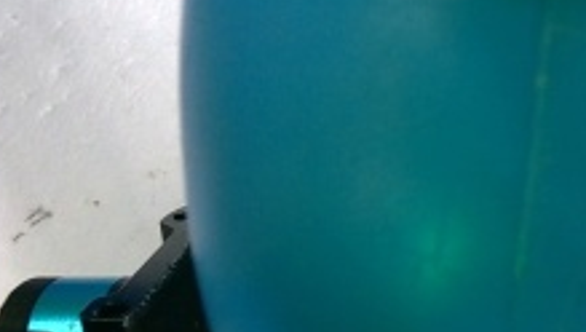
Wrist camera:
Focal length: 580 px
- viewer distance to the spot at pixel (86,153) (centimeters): 23.1
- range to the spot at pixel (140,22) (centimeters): 24.5
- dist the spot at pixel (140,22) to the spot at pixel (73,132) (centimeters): 5.0
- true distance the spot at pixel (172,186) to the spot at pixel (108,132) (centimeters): 3.4
